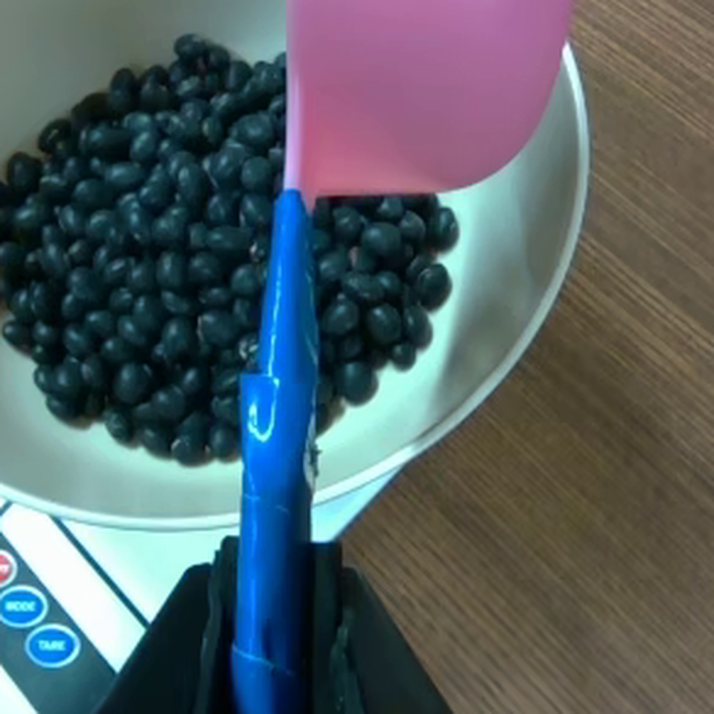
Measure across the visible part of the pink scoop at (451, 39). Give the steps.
Physical size: about 4.0 cm
Edge pixels: (289, 39), (566, 39)
Size in pixels = 566 - 289 = 277 px
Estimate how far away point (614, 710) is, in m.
0.218
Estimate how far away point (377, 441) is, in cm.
17.9
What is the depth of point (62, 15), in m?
0.222
